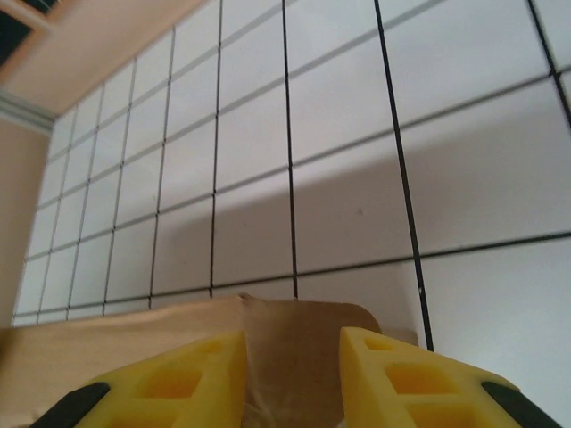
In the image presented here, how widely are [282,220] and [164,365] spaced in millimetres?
246

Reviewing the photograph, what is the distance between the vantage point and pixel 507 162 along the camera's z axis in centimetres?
21.9

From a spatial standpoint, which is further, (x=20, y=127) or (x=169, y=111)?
(x=20, y=127)

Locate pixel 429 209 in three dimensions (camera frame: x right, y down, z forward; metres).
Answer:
(0.099, -0.006, 0.241)

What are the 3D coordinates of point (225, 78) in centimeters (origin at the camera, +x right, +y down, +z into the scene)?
(-7.2, -16.7, 41.9)

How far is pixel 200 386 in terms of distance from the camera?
0.063 m

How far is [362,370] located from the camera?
68 mm

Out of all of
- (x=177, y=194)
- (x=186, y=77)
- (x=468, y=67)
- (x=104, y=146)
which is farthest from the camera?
(x=104, y=146)

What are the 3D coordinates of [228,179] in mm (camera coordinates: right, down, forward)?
(-59, -40, 370)

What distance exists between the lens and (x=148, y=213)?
1.463ft

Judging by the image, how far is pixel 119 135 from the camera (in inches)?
21.63

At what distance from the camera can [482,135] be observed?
0.232 metres

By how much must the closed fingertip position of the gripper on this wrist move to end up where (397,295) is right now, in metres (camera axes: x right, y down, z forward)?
(0.074, 0.019, 0.146)

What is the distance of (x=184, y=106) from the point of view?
1.501ft

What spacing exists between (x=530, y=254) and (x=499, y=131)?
0.081 meters

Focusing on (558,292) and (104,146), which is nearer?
(558,292)

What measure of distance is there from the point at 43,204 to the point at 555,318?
0.781m

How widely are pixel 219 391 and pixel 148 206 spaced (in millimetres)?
423

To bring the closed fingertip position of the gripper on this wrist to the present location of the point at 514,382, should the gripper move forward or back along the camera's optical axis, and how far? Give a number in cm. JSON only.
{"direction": "forward", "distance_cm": 9.7}

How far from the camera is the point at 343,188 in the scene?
285mm

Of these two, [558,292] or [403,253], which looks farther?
[403,253]

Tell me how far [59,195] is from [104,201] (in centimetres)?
17.8

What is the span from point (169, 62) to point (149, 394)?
534 mm

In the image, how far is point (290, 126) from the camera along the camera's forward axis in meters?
0.336

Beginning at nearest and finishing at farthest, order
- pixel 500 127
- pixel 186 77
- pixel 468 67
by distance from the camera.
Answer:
1. pixel 500 127
2. pixel 468 67
3. pixel 186 77

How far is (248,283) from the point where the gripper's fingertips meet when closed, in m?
0.230

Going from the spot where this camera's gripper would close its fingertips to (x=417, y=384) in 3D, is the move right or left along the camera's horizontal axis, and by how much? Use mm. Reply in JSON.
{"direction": "right", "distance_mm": 25}
